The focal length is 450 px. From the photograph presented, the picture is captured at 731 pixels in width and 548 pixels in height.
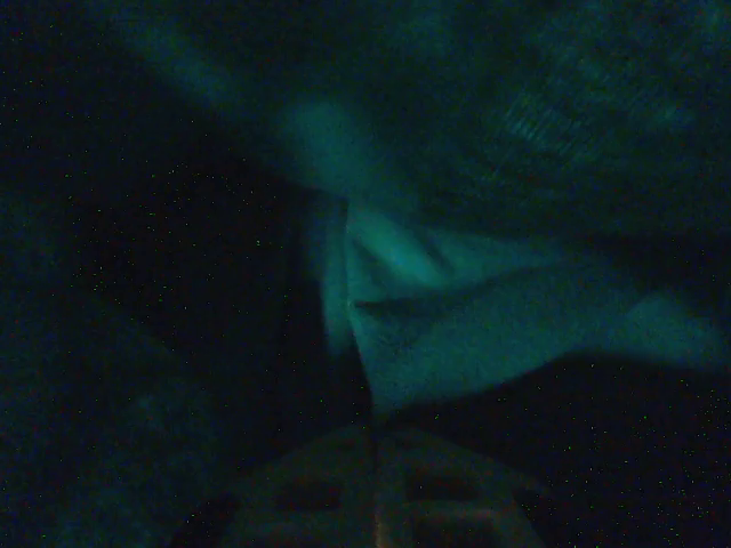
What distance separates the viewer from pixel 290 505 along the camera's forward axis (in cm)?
7.0

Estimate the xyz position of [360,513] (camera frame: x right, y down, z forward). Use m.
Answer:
(-0.001, 0.032, 0.059)

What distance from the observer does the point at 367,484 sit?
0.066 meters

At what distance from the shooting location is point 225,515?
5.9 cm

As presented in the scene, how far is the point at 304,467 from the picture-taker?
0.072 metres

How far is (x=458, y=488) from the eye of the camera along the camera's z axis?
70mm

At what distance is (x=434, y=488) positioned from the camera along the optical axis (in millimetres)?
71

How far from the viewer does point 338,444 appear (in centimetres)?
8.0

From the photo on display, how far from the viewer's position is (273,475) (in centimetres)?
6.9

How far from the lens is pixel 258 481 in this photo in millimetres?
68
